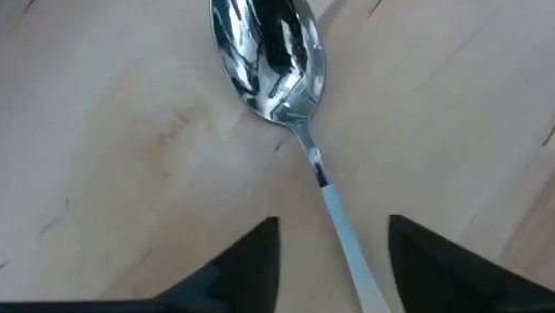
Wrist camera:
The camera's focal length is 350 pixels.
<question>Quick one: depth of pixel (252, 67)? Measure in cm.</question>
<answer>11.5 cm</answer>
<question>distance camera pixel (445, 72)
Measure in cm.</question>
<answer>12.2 cm</answer>
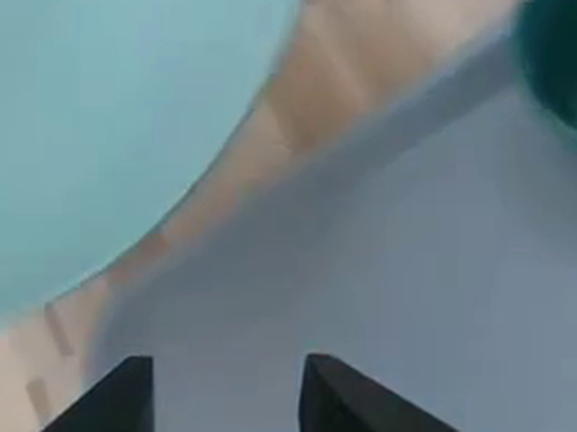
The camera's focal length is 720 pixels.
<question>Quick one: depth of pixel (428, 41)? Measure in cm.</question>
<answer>36.7 cm</answer>
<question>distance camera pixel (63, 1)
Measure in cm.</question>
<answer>25.7 cm</answer>
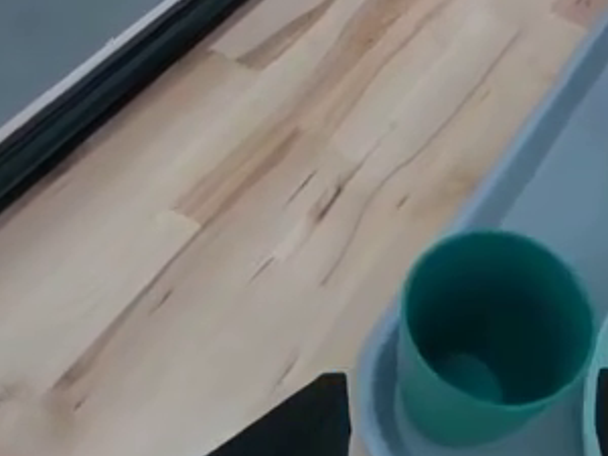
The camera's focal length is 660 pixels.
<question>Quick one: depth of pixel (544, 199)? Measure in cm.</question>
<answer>40.0 cm</answer>
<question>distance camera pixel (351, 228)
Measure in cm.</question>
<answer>39.5 cm</answer>
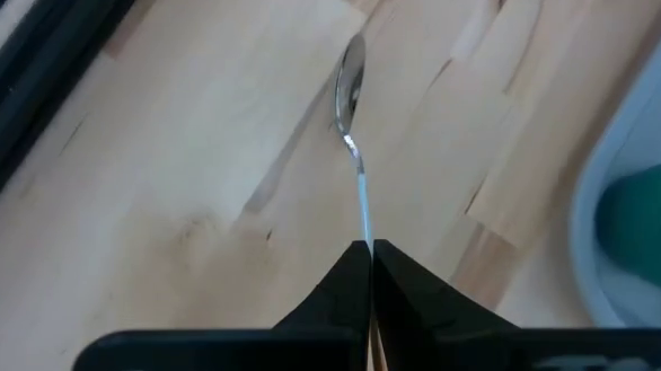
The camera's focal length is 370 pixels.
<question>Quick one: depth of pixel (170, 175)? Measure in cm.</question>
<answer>17.1 cm</answer>
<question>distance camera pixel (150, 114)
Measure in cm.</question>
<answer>17.1 cm</answer>
